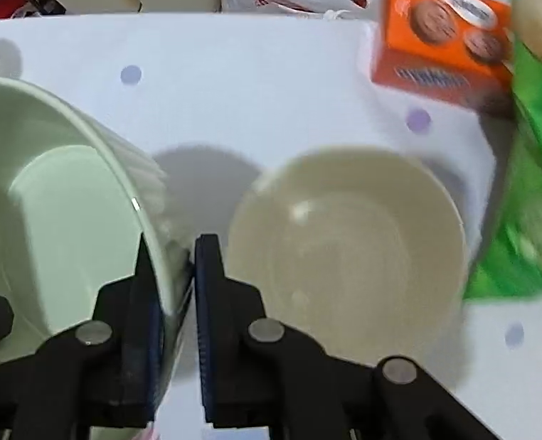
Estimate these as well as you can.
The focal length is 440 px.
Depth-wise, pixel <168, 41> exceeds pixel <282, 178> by 6.6cm.
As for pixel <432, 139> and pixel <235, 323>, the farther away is pixel <432, 139>.
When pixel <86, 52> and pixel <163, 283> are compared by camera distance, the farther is pixel <86, 52>.
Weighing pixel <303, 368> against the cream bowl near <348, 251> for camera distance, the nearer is pixel <303, 368>.
